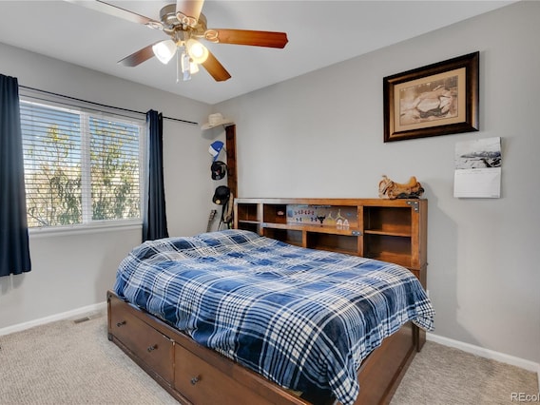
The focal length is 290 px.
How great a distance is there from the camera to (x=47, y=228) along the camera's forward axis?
2770 millimetres

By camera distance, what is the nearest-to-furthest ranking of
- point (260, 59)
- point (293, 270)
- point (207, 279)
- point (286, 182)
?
point (207, 279) → point (293, 270) → point (260, 59) → point (286, 182)

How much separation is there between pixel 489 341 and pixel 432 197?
3.87ft

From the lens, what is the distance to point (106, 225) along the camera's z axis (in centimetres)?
316

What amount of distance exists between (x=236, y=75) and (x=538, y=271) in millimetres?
3229

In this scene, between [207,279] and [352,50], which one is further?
[352,50]

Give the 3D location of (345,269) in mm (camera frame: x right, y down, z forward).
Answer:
(533, 473, 2029)

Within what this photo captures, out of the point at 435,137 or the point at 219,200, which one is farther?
the point at 219,200

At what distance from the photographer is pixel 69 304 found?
2911 mm

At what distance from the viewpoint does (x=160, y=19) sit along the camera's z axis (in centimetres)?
205

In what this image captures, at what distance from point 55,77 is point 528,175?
4.15m

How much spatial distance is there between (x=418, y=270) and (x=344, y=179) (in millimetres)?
1113

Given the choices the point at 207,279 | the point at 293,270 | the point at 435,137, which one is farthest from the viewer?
the point at 435,137

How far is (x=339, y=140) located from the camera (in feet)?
9.83

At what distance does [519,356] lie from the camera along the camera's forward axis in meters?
2.09

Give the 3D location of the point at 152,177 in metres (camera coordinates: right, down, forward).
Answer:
(-1.39, -0.30, 3.39)

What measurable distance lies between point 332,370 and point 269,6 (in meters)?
2.28

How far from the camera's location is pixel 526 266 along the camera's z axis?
2.07 meters

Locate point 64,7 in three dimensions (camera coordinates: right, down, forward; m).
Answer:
(-1.49, -1.41, 2.06)

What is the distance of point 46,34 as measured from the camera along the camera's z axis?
2401 mm

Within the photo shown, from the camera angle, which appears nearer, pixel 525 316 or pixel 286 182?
pixel 525 316

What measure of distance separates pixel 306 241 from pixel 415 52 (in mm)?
1985

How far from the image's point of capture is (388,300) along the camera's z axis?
64.2 inches
